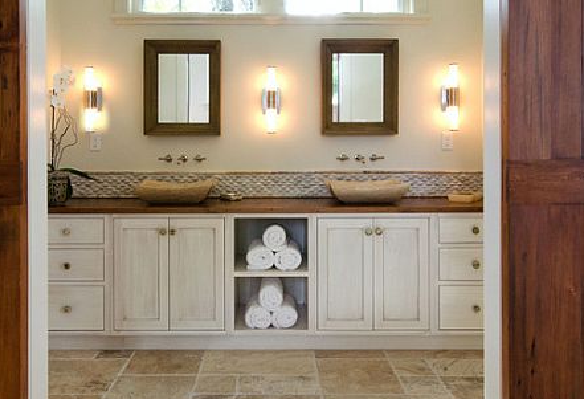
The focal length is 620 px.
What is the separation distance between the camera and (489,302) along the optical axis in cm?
212

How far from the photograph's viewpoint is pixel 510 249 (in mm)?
1947

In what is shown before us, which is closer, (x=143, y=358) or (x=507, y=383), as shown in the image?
(x=507, y=383)

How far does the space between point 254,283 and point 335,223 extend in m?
0.67

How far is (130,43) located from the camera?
420cm

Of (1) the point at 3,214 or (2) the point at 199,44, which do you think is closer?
(1) the point at 3,214

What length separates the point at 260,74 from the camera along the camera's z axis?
4.26m

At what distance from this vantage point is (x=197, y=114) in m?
4.24

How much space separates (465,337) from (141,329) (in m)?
1.96

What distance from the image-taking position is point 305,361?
3646 millimetres

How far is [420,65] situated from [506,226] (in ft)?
8.50

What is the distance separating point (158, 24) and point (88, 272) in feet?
5.72

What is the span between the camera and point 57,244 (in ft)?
12.1

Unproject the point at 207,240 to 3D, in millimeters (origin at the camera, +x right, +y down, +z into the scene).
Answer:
(-515, 243, 3730)

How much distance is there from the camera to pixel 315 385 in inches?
129

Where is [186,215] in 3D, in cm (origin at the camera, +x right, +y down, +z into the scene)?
(-64, 9, 372)

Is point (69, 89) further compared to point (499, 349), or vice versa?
point (69, 89)

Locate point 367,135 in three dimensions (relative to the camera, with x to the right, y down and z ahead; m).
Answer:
(0.52, -0.45, 4.32)

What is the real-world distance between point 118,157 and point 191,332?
52.7 inches

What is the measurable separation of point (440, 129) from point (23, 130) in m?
3.11

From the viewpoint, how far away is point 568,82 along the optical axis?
75.5 inches
